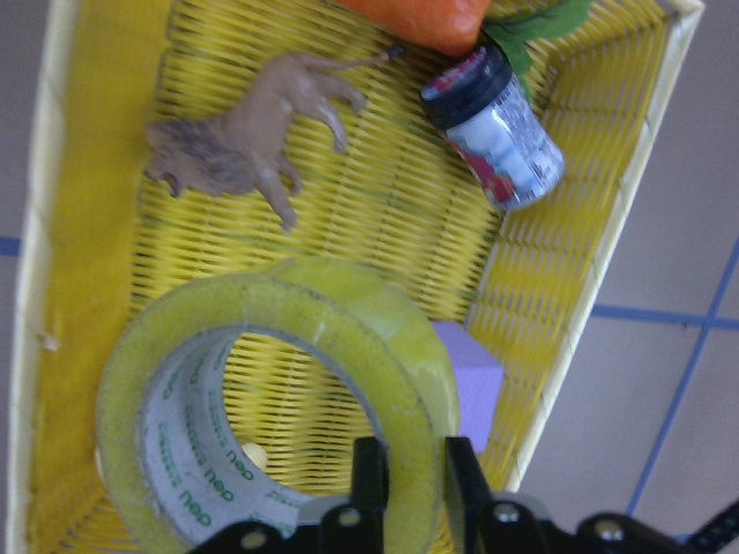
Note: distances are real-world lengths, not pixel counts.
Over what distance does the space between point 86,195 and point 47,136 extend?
3.3cm

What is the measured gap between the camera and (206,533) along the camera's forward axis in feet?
0.569

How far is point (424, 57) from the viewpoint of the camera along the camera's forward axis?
0.294 metres

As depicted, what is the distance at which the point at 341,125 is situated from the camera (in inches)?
10.54

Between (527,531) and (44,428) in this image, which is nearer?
(527,531)

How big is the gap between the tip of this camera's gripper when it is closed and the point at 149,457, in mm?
81

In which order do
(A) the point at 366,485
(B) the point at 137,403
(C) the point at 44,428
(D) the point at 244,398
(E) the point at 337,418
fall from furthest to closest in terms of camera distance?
(E) the point at 337,418
(D) the point at 244,398
(C) the point at 44,428
(B) the point at 137,403
(A) the point at 366,485

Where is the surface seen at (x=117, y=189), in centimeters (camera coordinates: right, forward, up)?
(-11.9, 25.1, 4.2)

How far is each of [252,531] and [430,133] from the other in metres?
0.253

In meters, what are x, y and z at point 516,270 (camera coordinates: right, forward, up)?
(0.092, 0.337, 0.005)

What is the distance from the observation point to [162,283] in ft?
0.951

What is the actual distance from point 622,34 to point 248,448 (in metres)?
0.323

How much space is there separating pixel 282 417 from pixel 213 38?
21.9 centimetres

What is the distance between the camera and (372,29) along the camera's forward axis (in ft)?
0.919

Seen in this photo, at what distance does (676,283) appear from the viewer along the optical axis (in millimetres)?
413

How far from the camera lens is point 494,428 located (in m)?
0.340

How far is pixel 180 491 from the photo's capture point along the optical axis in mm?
174

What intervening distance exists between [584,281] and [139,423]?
24.3 cm

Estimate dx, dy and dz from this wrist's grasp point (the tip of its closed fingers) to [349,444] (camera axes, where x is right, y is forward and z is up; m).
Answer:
(-0.027, 0.200, -0.054)

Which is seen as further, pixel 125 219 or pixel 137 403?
pixel 125 219

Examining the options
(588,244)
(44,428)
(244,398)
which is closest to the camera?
(44,428)

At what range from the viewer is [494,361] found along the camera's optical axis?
317 mm

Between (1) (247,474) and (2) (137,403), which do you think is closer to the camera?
(2) (137,403)

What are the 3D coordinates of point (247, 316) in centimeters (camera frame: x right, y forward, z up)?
(-3.4, 14.6, -1.0)

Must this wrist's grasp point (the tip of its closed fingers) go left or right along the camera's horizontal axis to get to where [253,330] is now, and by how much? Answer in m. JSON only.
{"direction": "left", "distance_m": 0.045}

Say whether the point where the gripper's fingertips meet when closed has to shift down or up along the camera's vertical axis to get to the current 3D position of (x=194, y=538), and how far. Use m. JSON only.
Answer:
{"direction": "down", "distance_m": 0.024}

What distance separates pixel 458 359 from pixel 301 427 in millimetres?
113
